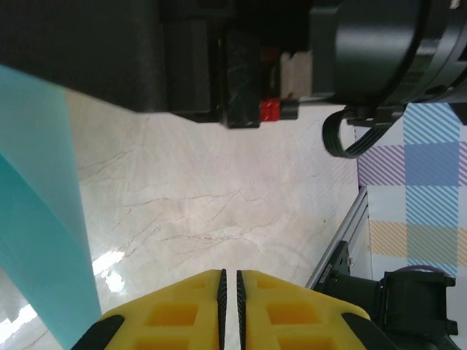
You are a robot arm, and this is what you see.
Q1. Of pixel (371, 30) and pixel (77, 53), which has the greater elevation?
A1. pixel (371, 30)

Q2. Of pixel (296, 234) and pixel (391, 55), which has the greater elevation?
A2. pixel (391, 55)

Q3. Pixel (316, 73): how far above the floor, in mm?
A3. 109 millimetres

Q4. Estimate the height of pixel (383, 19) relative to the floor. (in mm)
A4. 118 millimetres

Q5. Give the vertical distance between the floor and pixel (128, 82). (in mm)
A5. 77 millimetres

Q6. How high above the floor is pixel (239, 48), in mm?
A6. 91 millimetres

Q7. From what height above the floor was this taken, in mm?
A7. 130 millimetres

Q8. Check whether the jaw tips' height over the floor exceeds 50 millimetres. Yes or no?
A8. yes

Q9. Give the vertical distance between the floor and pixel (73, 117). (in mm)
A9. 0 millimetres

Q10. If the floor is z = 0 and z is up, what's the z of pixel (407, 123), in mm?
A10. 82 millimetres

